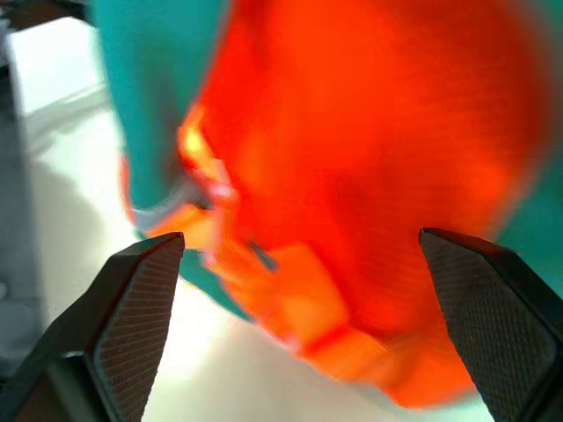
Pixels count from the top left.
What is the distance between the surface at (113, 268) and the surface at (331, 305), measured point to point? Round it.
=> Approximately 3 inches.
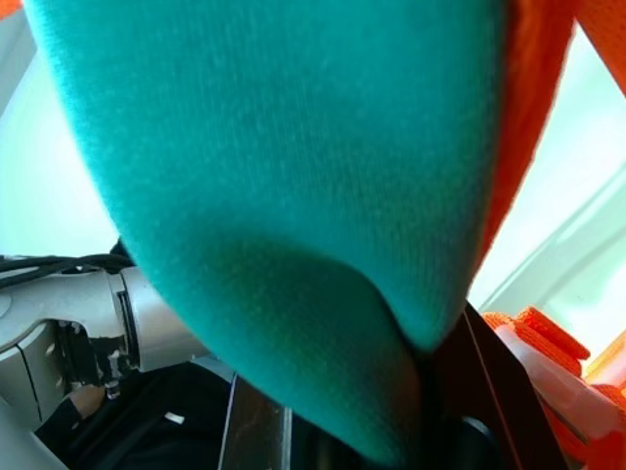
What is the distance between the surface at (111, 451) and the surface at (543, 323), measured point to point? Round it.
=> Approximately 35 inches.
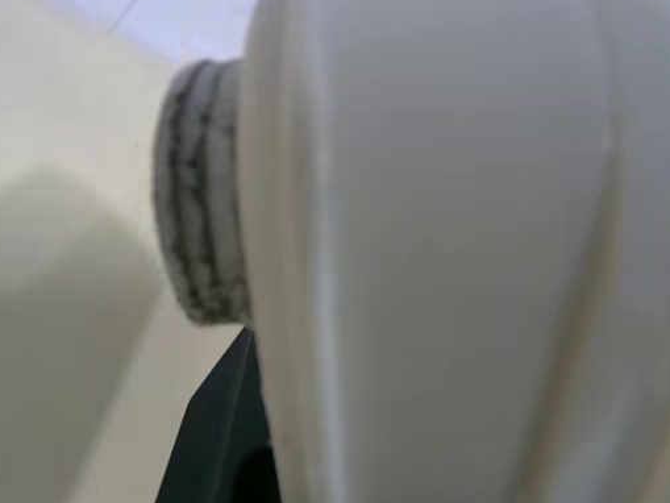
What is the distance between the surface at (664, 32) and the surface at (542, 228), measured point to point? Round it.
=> Approximately 1 inch.
